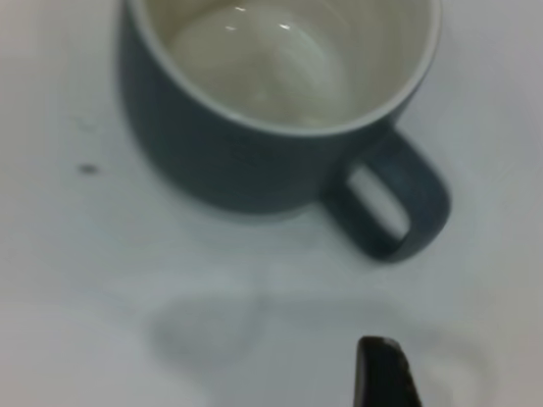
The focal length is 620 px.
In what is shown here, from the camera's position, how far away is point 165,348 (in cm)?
22.3

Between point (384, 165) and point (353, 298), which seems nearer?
point (384, 165)

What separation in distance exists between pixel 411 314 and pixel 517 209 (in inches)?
2.41

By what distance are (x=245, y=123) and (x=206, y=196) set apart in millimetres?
75

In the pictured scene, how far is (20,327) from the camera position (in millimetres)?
216

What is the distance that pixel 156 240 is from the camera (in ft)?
0.746

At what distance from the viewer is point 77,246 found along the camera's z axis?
0.730 feet

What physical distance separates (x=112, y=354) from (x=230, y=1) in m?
0.140

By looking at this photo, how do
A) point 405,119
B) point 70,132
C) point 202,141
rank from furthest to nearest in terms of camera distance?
1. point 405,119
2. point 70,132
3. point 202,141

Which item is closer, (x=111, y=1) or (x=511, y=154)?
(x=111, y=1)

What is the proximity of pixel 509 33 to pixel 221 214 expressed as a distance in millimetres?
141

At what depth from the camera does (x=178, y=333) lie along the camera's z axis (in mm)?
225

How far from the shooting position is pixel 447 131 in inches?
9.91

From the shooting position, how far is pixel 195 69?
238 mm

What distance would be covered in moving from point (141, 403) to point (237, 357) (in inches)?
1.48

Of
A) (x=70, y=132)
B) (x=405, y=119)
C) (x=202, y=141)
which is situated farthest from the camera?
(x=405, y=119)

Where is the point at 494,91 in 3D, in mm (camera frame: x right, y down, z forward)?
(90, -46, 257)

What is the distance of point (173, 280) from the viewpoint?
0.227m

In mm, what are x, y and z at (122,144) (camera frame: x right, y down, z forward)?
(-55, -22, 229)

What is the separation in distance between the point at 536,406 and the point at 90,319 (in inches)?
6.74

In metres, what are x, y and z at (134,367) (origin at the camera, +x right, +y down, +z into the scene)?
(-0.049, 0.059, 0.221)

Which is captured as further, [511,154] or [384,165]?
[511,154]

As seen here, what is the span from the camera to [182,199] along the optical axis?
0.230 m
